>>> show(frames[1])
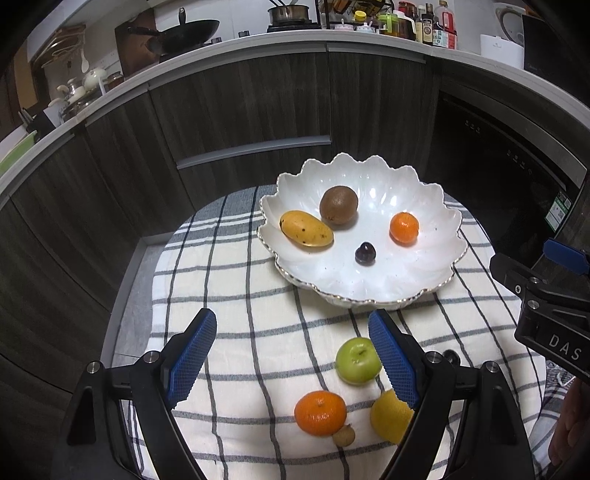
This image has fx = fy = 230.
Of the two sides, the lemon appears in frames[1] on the right.
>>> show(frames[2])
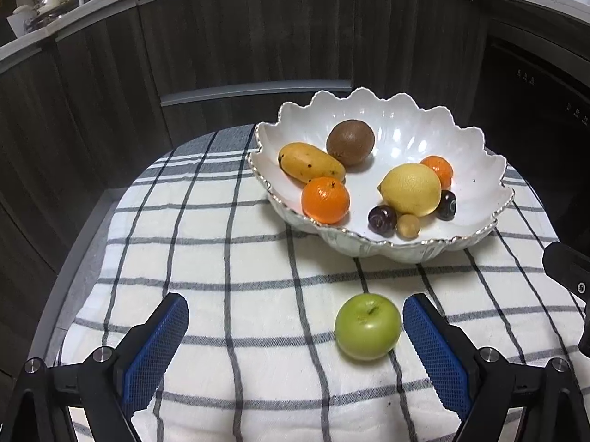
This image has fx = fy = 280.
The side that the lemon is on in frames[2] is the right.
